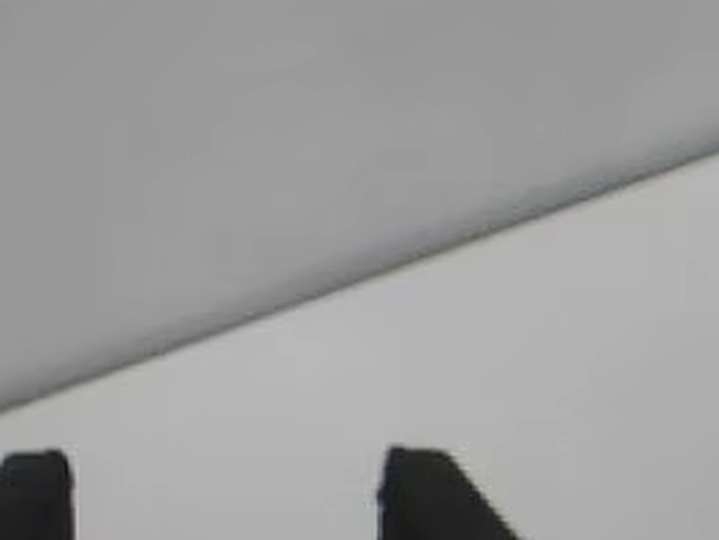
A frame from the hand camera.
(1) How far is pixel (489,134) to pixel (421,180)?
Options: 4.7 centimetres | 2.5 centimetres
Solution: 2.5 centimetres
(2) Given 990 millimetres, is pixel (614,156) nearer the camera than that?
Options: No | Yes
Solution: Yes
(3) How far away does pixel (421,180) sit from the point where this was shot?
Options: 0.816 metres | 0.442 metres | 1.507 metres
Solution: 0.442 metres
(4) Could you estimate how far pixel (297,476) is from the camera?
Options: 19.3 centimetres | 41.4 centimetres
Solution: 41.4 centimetres
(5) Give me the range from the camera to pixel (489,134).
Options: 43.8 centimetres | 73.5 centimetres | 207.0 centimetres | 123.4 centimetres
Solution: 43.8 centimetres
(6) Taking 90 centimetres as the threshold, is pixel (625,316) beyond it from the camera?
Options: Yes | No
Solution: No
